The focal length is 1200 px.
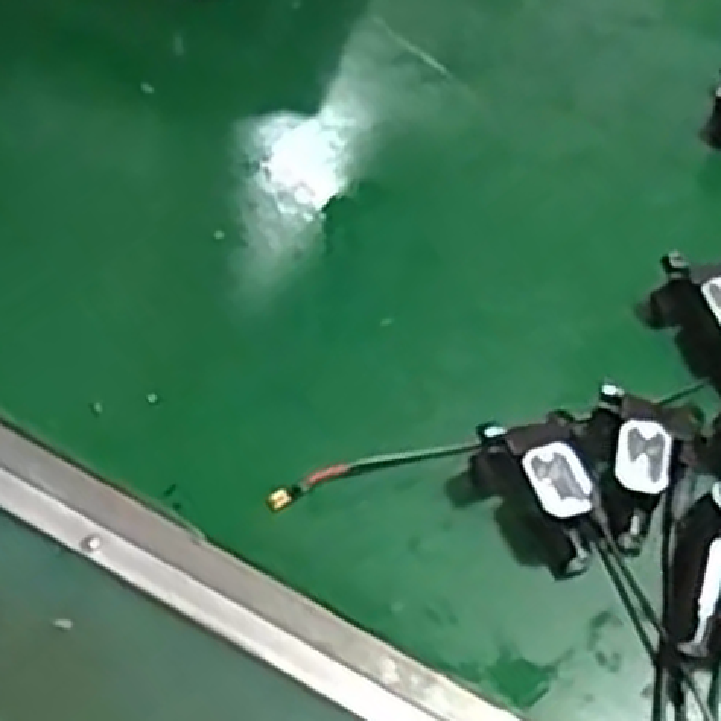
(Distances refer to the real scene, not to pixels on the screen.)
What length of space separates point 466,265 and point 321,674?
0.279 metres

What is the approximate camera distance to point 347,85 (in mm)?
839

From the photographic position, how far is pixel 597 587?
57.8 centimetres

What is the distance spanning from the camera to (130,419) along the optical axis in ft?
2.129

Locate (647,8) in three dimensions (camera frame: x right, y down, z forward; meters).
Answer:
(0.212, -0.258, 0.904)

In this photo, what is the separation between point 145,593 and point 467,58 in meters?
0.462

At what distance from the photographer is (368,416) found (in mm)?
652

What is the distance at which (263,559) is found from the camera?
23.40 inches

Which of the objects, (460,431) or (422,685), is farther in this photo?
(460,431)

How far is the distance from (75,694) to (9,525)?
99 mm

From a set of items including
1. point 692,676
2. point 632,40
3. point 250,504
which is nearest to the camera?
point 692,676

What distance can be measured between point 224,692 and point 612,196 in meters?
0.397

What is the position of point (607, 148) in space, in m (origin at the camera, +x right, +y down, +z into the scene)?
(0.161, -0.136, 0.786)

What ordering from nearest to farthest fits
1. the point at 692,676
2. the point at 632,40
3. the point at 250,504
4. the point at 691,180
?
the point at 692,676, the point at 250,504, the point at 691,180, the point at 632,40

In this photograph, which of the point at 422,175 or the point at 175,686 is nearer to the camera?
the point at 175,686

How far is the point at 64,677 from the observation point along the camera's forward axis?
0.554m

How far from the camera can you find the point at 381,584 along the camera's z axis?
582mm

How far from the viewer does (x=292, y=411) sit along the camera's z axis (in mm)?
655

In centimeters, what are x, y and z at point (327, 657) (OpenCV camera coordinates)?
(-1.6, 13.9, 55.4)

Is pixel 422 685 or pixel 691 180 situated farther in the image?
pixel 691 180

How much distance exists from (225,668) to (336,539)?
89mm

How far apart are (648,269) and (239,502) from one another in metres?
0.285

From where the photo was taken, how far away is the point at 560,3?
2.940 ft
